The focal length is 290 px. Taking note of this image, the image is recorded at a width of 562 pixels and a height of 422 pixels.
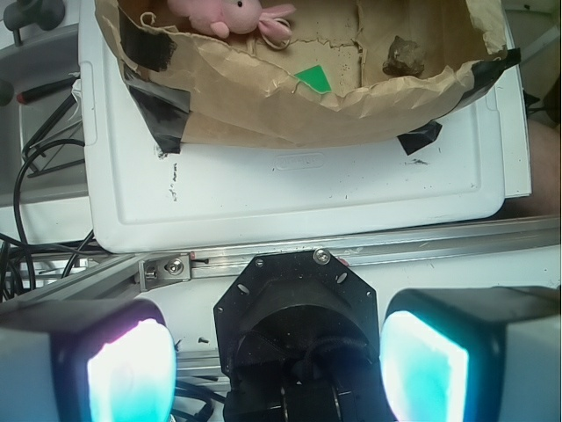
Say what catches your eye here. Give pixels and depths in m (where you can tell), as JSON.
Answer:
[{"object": "green block", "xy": [314, 80]}, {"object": "aluminium rail", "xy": [230, 261], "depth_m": 0.301}, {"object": "box wall", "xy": [262, 105], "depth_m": 0.164}, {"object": "bunny", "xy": [229, 15], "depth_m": 0.252}, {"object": "tray", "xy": [290, 189], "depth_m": 0.287}]

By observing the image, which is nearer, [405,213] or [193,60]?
[193,60]

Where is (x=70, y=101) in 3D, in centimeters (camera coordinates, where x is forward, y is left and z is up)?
(33.8, 24.1, 13.9)

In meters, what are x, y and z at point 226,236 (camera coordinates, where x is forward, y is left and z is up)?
(0.293, 0.041, -0.021)

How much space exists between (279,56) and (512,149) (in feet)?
0.853

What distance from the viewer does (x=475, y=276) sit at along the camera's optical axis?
29.9cm

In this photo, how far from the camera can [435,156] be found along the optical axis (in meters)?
0.282

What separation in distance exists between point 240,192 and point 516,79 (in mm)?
323

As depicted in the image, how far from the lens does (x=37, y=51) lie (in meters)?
0.314

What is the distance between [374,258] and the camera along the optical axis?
0.963ft

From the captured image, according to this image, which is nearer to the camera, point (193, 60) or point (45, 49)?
point (193, 60)

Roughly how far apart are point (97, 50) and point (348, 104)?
0.911 ft

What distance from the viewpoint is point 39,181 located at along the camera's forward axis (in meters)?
0.340

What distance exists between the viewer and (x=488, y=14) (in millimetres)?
176

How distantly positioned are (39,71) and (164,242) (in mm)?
276

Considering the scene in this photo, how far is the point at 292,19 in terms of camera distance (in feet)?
0.917

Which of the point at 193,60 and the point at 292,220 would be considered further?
the point at 292,220

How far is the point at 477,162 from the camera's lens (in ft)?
0.929
